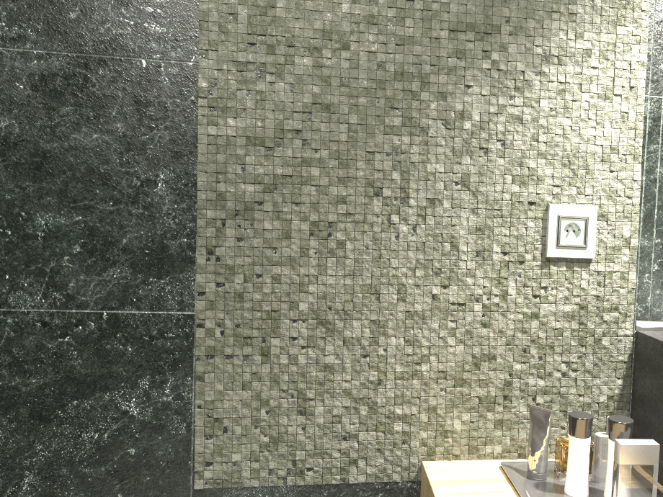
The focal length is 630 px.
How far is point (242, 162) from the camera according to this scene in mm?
1443

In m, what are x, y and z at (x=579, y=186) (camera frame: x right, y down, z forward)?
(0.60, -0.15, 1.45)

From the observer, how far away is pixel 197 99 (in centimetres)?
144

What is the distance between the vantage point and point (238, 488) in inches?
58.8

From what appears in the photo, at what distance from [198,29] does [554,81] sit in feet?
2.67

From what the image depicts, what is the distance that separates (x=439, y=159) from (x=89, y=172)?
766 mm

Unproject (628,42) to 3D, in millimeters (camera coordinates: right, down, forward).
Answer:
(711, -498, 1425)

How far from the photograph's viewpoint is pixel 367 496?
150cm

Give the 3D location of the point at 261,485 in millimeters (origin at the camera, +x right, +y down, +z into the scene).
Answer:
(-157, 544, 1491)

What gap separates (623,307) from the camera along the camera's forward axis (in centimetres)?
147

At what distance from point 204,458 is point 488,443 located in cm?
66

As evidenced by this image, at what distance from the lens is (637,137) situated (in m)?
1.44

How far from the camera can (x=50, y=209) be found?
1450 mm

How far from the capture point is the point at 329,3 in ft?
4.66

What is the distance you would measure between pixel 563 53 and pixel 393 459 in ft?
3.43

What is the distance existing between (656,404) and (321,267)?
84 cm

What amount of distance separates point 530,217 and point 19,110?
1.14 metres

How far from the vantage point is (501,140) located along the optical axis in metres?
1.44
